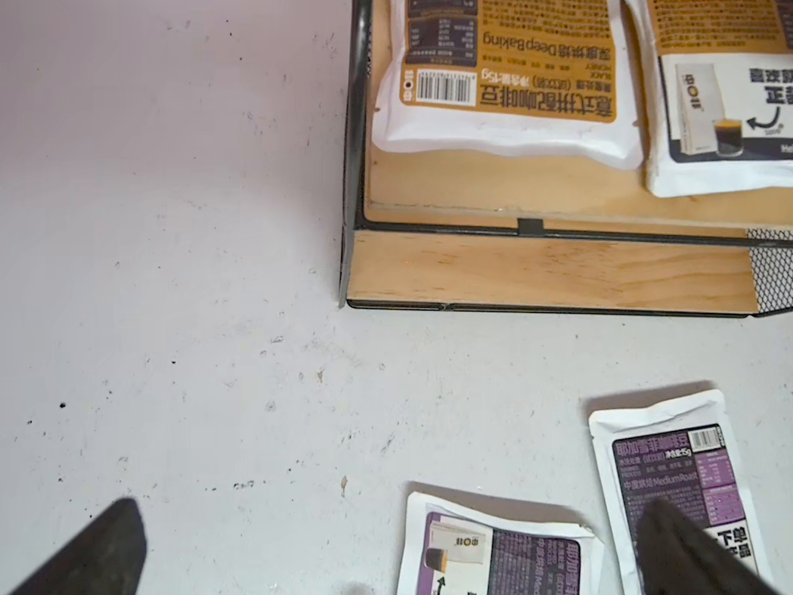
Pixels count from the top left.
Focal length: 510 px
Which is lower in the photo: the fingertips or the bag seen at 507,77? In the photo, the fingertips appear lower than the bag seen at 507,77.
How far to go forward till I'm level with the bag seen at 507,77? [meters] For the fingertips to be even with the bag seen at 507,77, the arm must advance 0.127 m.
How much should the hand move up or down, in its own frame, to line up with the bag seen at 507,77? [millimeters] The TCP, moving up or down in the gripper's frame to center on the bag seen at 507,77, needs to go 55 mm up.
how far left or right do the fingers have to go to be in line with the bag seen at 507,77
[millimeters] Centering the tool tip on the bag seen at 507,77 calls for a sideways translation of 44 mm to the right.
